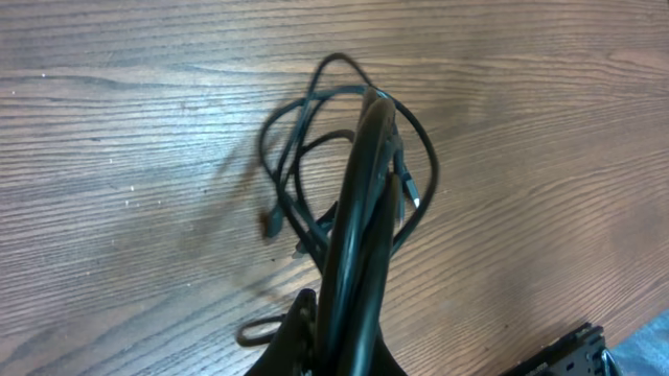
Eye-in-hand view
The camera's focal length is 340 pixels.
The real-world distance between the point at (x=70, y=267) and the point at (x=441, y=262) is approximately 32cm.
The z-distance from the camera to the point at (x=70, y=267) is 22cm.
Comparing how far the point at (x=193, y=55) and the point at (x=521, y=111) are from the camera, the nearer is the point at (x=193, y=55).
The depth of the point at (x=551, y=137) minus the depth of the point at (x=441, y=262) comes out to 9cm.
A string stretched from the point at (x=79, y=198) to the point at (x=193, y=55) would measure 13cm.
